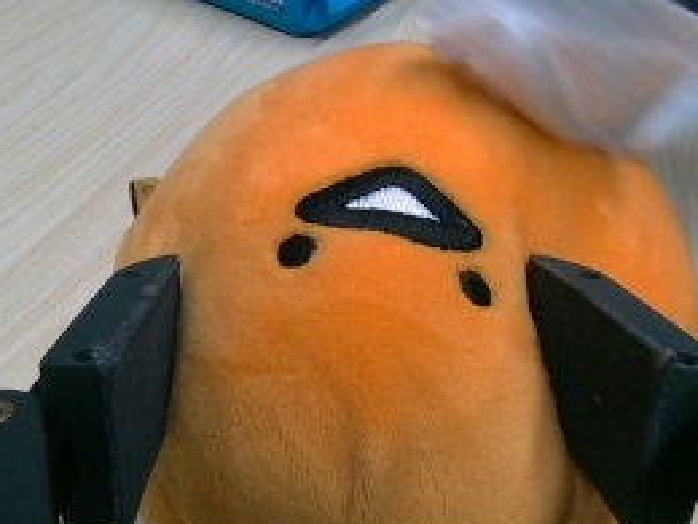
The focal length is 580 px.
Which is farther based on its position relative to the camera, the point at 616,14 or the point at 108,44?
the point at 108,44

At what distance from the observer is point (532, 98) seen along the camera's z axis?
0.361 ft

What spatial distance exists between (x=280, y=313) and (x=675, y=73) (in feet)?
0.289

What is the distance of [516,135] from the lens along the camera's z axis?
0.334 feet

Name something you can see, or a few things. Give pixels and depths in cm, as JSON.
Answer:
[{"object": "plush toy", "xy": [404, 326], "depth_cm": 8.1}, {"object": "white wipe", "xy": [591, 49], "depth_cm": 11.5}]

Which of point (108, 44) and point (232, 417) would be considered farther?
point (108, 44)

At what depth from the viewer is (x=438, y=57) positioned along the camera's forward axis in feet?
0.366

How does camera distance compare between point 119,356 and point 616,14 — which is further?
point 616,14

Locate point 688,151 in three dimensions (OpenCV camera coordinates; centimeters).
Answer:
(15.5, -5.1, 28.0)

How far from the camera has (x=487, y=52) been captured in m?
0.110

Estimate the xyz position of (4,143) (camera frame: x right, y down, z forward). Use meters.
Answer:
(-0.149, -0.051, 0.237)

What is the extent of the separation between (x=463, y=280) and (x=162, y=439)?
5.0 cm

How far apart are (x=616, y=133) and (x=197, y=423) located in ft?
0.309

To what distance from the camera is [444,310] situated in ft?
0.275

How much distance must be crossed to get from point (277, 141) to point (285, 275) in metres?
0.025

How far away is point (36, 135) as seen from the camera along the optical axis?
0.243 m

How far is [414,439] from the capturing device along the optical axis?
0.252 ft

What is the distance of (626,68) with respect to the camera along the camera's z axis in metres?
0.115
